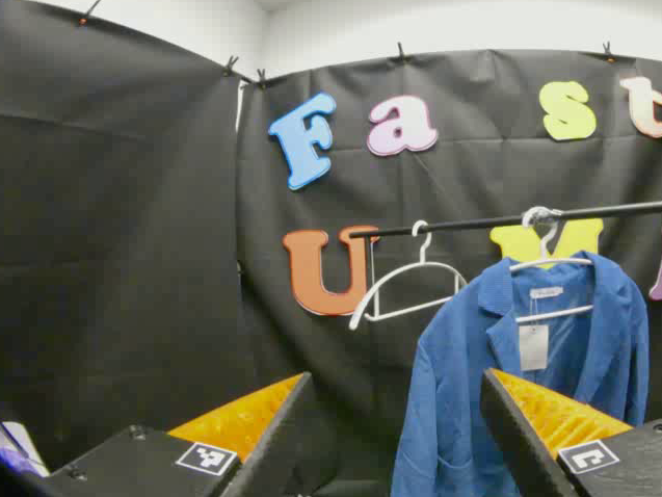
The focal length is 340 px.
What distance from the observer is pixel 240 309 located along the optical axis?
99.9cm

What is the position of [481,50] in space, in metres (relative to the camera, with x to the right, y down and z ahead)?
(0.462, -0.754, 0.836)

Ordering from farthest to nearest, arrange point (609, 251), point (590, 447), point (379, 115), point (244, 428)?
point (379, 115) → point (609, 251) → point (244, 428) → point (590, 447)

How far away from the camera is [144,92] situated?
76.3 centimetres

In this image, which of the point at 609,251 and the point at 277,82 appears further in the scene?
the point at 277,82

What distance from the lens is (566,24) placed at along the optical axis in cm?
85.7

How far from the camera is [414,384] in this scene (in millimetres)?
459

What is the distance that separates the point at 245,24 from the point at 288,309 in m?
1.802

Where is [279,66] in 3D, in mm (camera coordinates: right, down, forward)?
(-342, -1119, 1569)

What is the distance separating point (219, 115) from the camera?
3.273ft

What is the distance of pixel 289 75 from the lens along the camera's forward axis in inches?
41.29

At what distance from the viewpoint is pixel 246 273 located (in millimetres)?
1047

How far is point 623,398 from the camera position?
0.328 meters

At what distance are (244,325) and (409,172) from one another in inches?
28.75

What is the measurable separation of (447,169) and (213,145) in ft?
2.405

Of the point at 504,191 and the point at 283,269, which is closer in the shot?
the point at 504,191

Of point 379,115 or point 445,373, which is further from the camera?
point 379,115

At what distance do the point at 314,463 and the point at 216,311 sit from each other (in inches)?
25.90

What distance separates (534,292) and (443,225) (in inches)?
8.30

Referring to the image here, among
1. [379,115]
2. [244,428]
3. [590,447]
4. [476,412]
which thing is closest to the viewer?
[590,447]

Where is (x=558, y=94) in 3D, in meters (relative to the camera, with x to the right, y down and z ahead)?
(0.683, -0.555, 0.749)

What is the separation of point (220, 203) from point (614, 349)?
41.80 inches

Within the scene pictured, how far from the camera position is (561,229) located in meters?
0.744
